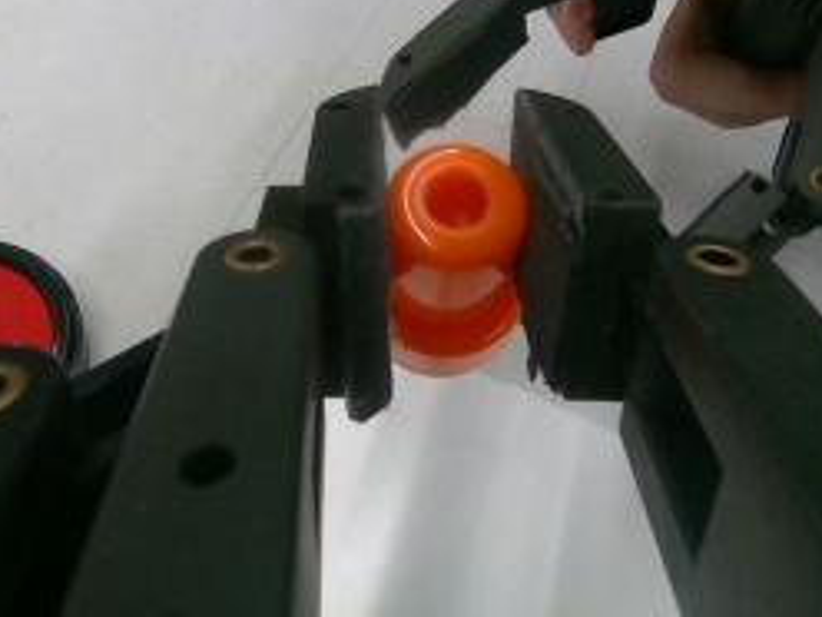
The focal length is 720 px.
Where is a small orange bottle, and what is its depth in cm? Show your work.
Pixel: (459, 210)
Edge pixels: (457, 144), (457, 373)
Apparent size = 373 - 144 = 229 px
True size: about 3.6 cm
Distance from the camera = focal length * true size / apparent size = 720 * 3.6 / 229 = 11.3 cm
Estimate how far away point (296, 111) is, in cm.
26.2
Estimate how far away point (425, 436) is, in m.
0.20
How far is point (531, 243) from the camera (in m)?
0.10
